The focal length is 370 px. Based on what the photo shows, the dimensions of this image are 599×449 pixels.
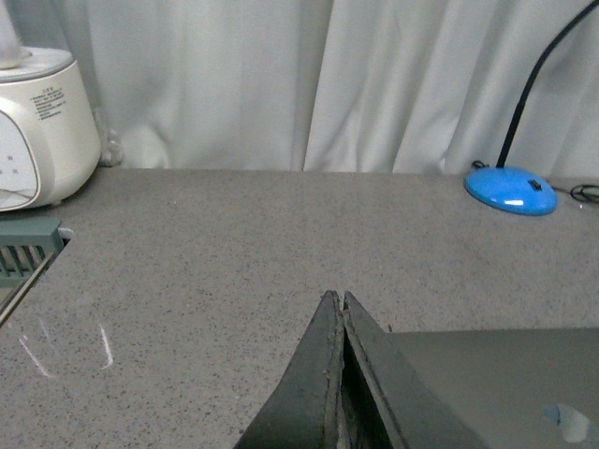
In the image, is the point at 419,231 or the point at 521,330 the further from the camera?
the point at 419,231

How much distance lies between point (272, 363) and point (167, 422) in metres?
0.093

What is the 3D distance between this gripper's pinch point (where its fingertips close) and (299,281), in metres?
0.313

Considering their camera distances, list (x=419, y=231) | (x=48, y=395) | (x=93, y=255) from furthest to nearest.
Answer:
(x=419, y=231), (x=93, y=255), (x=48, y=395)

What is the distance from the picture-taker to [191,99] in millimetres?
568

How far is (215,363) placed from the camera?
317 millimetres

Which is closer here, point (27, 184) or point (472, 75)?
point (27, 184)

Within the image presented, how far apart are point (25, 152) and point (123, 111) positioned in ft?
0.596

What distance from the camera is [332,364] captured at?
0.071 metres

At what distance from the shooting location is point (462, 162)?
26.70 inches

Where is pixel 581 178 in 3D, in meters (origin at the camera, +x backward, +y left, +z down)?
(-0.706, -0.539, -0.098)

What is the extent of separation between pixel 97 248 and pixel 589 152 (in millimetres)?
830

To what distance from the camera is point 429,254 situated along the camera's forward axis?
46.8 cm

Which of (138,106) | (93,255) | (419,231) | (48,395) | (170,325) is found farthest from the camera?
(138,106)

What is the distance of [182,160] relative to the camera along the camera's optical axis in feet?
2.059

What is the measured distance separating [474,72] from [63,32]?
0.624m

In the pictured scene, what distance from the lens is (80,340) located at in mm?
329

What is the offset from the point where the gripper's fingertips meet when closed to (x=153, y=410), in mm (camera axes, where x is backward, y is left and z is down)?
(-179, 121, 119)

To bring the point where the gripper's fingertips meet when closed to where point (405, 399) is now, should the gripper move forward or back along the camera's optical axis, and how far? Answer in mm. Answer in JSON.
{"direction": "back", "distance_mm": 39}

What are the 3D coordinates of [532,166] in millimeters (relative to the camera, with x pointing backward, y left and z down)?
(-690, -434, -117)

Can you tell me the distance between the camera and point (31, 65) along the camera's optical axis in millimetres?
451

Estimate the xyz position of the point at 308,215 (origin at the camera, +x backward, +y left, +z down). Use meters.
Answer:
(-0.529, -0.012, -0.020)

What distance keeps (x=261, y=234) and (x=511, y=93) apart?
478 millimetres

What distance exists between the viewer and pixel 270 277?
0.414 m

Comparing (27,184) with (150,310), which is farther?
(27,184)

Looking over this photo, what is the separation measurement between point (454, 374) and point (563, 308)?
0.594 ft

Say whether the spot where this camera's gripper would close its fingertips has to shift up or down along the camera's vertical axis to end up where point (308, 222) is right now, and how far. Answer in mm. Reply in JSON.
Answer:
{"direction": "up", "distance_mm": 29}
